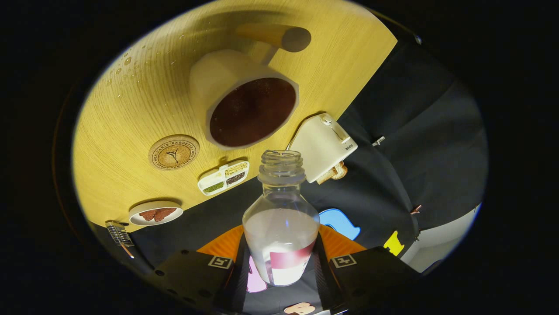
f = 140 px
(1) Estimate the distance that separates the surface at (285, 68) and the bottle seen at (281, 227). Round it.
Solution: about 0.26 m
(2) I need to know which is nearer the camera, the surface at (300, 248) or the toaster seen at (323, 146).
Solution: the surface at (300, 248)
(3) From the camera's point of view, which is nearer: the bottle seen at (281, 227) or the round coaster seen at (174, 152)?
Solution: the bottle
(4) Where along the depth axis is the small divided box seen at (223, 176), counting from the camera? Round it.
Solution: about 0.35 m
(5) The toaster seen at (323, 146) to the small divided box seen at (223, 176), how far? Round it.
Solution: about 0.28 m
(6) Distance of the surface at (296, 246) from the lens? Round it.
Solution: about 0.09 m
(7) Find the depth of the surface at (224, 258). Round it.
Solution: about 0.07 m
